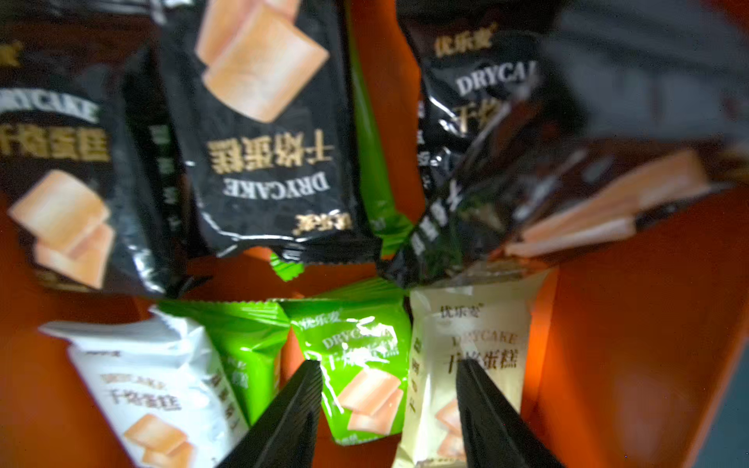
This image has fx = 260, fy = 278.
Which direction, left or right, should a viewer glance to move from the white packet near 149,366 over to the green packet near 355,337 in this picture?
=> right
If we keep only the pixel columns to the left of the white packet near 149,366's center, is the green packet near 355,337's center kept?
=> no
Suppose a radar at the camera lens pinged once. Would the echo off the green packet near 355,337 arrive before the echo off the black cookie packet near 256,62?
=> no
Does the black cookie packet near 256,62 fail to be nearer the camera than the green packet near 355,337?
=> no
